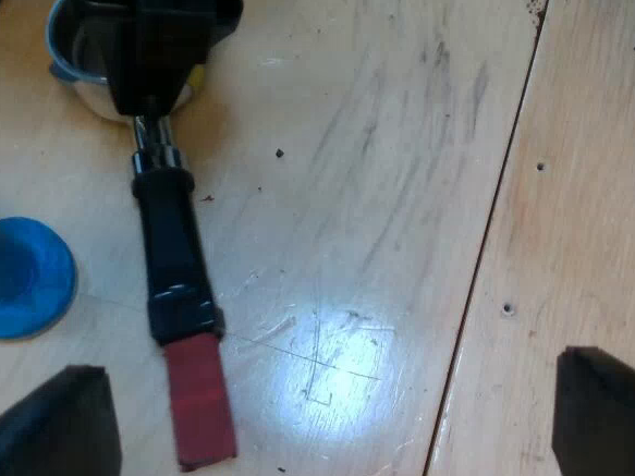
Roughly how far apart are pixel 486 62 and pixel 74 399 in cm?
27.6

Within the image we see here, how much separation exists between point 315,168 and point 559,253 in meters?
0.12

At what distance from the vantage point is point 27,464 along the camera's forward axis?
87 mm

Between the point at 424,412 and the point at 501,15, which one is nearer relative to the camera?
the point at 424,412

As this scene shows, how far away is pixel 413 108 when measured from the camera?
31.5 cm

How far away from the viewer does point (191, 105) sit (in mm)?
308

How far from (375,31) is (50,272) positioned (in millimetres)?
187

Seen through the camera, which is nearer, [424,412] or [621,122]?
[424,412]

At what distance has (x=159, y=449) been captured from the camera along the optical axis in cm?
26.1

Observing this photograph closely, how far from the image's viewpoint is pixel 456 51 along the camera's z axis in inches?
12.81

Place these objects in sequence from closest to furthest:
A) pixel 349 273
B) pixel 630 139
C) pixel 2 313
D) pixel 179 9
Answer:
pixel 179 9
pixel 2 313
pixel 349 273
pixel 630 139

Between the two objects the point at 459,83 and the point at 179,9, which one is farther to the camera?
the point at 459,83

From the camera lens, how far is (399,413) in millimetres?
271

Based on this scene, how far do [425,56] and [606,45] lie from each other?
0.09m

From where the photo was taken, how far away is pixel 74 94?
1.004 feet

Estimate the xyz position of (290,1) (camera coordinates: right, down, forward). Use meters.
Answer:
(-0.013, -0.115, 0.328)

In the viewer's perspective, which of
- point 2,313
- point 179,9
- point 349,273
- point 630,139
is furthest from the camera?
point 630,139

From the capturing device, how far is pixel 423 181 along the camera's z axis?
30.4cm

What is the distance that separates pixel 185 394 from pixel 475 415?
0.12m

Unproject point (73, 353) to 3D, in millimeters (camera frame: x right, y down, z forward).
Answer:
(-100, 47, 271)

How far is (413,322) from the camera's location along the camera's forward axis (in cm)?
28.3

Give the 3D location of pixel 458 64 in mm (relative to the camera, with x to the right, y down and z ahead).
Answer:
(68, -84, 323)

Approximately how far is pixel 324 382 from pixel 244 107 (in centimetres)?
13.2
